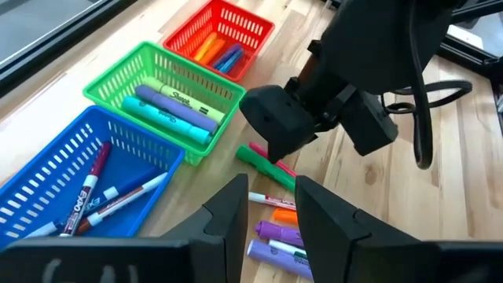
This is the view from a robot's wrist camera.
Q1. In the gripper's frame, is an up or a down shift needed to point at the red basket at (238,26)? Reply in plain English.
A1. To aim directly at the red basket at (238,26), the end effector must shift, in its own frame, up.

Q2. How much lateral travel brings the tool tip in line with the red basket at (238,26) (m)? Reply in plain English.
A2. Laterally, the red basket at (238,26) lies away from the gripper tips by 0.036 metres left.

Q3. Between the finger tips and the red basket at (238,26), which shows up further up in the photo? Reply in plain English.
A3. The red basket at (238,26) is further up in the photo.

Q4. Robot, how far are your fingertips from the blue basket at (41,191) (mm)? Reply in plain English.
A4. Measured at the fingertips, my distance to the blue basket at (41,191) is 248 millimetres.

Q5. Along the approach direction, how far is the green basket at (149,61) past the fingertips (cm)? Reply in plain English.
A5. Projected onto the approach axis, the distance from the fingertips to the green basket at (149,61) comes to 26.1 centimetres.

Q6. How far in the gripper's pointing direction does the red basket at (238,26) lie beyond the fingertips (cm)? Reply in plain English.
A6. The along-axis distance from the fingertips to the red basket at (238,26) works out to 37.1 centimetres.

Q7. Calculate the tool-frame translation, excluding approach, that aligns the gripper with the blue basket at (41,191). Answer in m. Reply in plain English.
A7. The sideways and vertical offset from the gripper's axis to the blue basket at (41,191) is 0.211 metres left and 0.069 metres down.

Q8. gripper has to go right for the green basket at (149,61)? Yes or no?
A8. no

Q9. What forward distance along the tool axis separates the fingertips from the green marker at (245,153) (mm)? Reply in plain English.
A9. Only counting the approach direction, the green marker at (245,153) is forward of the fingertip plane by 206 millimetres.

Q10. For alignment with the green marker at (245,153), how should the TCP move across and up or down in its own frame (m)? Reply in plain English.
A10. The alignment correction needed for the green marker at (245,153) in the gripper's own frame is 0.021 metres left and 0.068 metres down.

